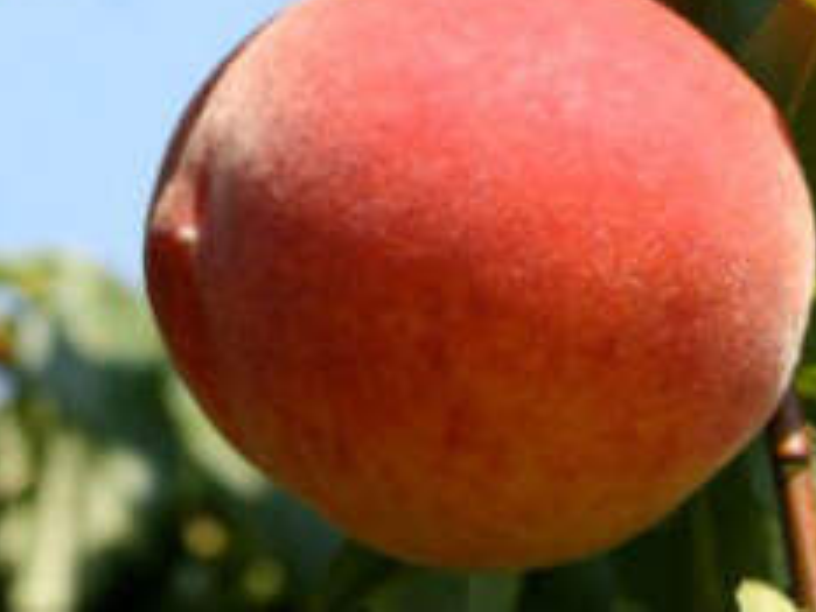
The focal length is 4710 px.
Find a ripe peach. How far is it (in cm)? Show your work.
Position in the image: (485, 260)
Opposite edges: (155, 204), (807, 309)
Span in pixels = √((807 - 155)² + (309 - 204)²) = 660 px
Physical span ≈ 7.6 cm
Distance = focal length · physical span / span in pixels = 4710 · 7.6 / 660 = 54.2 cm
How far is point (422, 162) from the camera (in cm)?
53.8
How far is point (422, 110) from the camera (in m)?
0.542
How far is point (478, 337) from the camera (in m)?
0.532
